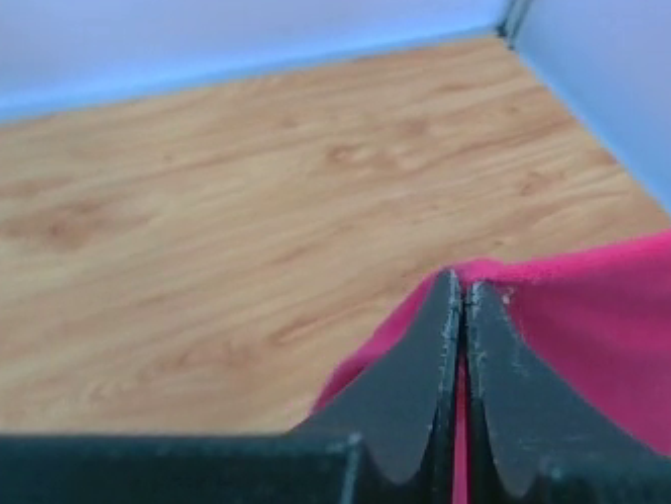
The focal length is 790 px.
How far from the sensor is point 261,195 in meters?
0.857

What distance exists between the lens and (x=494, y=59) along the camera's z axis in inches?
43.58

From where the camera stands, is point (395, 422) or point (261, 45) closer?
point (395, 422)

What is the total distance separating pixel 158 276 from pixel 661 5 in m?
0.705

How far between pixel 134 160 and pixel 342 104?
26.3 cm

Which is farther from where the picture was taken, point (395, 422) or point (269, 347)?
point (269, 347)

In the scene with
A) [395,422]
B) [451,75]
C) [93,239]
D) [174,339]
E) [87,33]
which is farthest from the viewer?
[451,75]

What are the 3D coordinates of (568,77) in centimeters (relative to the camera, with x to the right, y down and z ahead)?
(34.9, -26.0, 113.4)

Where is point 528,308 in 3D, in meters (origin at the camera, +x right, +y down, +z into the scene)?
(0.037, 0.011, 0.149)

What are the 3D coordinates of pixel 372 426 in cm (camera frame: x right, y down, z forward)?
(0.4, 1.7, 8.1)

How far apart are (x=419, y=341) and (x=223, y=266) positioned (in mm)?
693

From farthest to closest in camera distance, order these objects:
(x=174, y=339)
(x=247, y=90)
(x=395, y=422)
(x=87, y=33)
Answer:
(x=247, y=90) → (x=87, y=33) → (x=174, y=339) → (x=395, y=422)

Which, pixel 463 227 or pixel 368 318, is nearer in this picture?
pixel 368 318

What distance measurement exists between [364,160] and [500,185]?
169 millimetres

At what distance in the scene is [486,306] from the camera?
0.398 ft

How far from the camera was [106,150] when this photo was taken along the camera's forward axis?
0.852 metres

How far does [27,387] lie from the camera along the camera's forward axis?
681 millimetres

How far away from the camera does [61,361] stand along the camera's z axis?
0.701m

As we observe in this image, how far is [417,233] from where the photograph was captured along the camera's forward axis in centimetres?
86.7

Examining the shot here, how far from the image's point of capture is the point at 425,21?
1.101 metres

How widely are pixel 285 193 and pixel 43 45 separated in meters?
0.282

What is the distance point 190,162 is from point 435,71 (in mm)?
377

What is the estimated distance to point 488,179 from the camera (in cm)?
94.4
